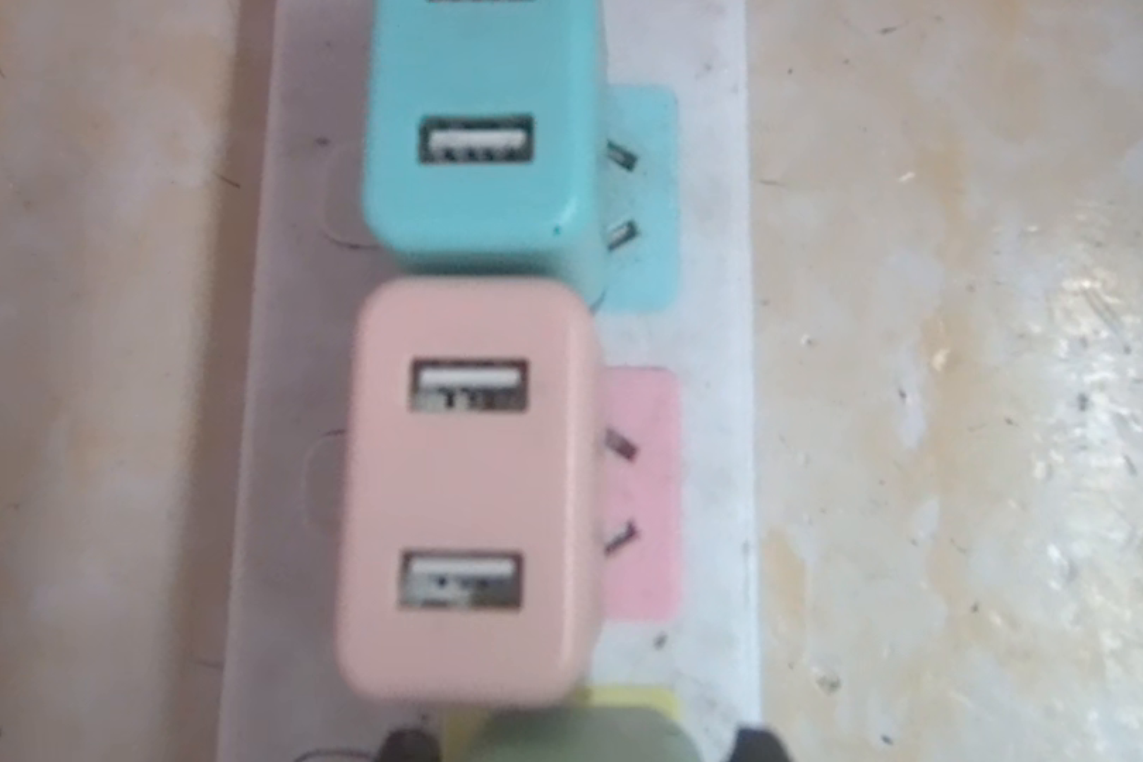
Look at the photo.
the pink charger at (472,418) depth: 10 centimeters
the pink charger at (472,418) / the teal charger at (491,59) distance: 4 centimeters
